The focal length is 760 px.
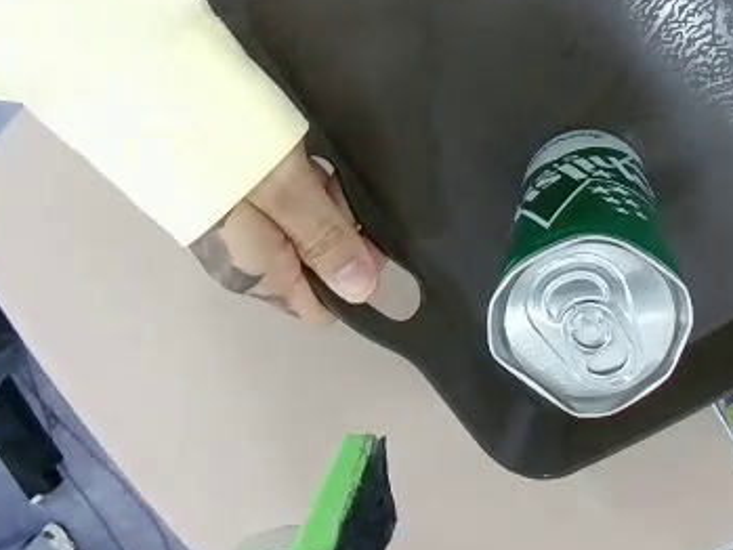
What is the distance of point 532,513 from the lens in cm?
56.3

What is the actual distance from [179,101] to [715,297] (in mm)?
242

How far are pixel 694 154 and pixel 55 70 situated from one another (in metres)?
0.26

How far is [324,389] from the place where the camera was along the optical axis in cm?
57.0

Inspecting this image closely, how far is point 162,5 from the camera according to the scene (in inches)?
10.23

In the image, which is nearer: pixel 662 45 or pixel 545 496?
pixel 662 45

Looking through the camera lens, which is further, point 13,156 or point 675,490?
point 13,156

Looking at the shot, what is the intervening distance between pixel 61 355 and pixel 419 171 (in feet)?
1.46

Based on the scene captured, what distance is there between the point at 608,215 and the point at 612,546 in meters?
0.45

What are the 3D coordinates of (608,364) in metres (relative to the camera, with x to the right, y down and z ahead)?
(0.060, 0.023, 0.184)

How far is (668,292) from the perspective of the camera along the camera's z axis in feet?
0.58

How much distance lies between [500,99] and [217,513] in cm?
48.9

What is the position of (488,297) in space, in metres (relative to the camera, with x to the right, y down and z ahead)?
(0.055, 0.010, 0.343)

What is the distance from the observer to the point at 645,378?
7.29 inches

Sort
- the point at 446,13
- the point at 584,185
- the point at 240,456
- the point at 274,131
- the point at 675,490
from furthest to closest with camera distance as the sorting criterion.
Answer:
the point at 240,456 > the point at 675,490 > the point at 446,13 > the point at 274,131 > the point at 584,185

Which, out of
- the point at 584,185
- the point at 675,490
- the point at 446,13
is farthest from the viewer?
the point at 675,490

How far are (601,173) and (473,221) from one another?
105 mm

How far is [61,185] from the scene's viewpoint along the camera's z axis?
574 mm

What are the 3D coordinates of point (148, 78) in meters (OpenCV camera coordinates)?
(-0.081, -0.069, 0.263)

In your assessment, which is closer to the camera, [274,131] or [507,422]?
[274,131]

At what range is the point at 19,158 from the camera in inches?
22.77

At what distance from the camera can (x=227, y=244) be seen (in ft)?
0.94

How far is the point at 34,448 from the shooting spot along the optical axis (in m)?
1.95
